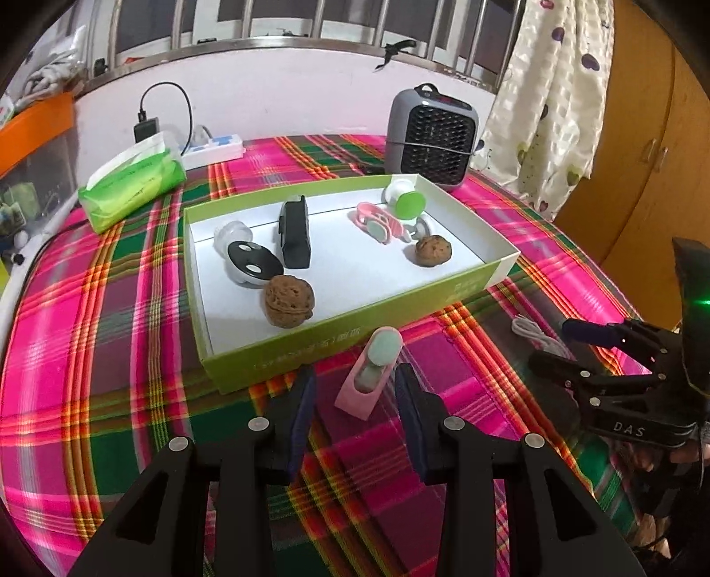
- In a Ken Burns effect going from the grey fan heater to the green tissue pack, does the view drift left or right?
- left
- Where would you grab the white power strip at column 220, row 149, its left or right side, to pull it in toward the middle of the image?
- right
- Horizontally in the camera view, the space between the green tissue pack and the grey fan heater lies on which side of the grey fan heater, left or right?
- left
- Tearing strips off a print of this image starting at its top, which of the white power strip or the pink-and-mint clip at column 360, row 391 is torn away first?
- the white power strip
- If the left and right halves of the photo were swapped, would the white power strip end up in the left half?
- no
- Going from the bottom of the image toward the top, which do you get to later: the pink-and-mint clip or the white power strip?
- the white power strip
